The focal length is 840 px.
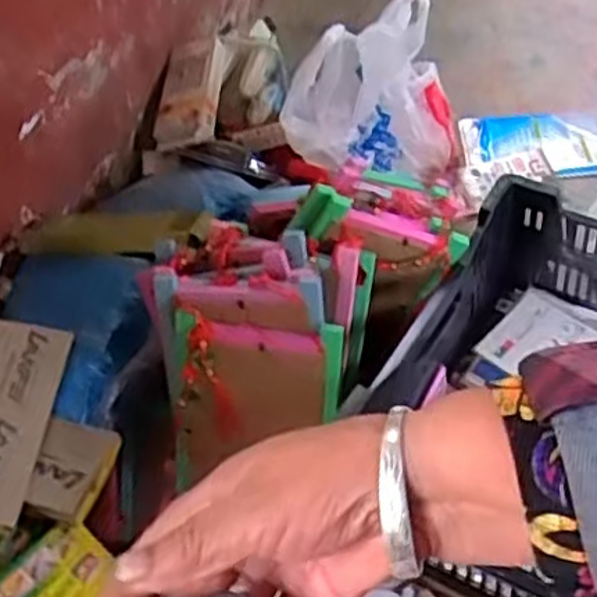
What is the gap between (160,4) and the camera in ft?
4.374

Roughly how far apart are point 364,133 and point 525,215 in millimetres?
292

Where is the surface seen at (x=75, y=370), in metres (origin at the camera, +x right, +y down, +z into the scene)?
(-0.222, 0.070, 0.885)

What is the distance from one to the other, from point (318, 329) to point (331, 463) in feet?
1.525

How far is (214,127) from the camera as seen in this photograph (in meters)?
1.262

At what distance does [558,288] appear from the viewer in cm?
98.5

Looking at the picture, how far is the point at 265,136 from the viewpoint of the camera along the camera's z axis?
1.193 m

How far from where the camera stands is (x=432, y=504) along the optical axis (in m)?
0.327

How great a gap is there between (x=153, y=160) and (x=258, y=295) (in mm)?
514

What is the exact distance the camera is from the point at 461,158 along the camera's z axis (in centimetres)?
126.4

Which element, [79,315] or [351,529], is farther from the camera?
[79,315]

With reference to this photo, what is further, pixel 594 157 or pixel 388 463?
pixel 594 157

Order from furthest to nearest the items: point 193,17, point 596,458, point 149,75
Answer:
point 193,17, point 149,75, point 596,458

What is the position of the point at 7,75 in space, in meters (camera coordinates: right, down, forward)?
(-0.326, -0.251, 0.959)

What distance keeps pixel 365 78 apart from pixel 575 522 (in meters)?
0.906

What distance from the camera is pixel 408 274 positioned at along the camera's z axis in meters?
0.885

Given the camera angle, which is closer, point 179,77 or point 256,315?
point 256,315

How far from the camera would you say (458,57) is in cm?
141.6

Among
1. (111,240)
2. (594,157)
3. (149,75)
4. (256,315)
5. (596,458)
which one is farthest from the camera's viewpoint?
(149,75)

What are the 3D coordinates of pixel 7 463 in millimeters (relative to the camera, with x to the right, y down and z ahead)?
(-255, 143, 792)

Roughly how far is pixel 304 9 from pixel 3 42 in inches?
30.41

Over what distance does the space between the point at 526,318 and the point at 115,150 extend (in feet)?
2.095

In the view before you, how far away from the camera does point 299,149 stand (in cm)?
113.9
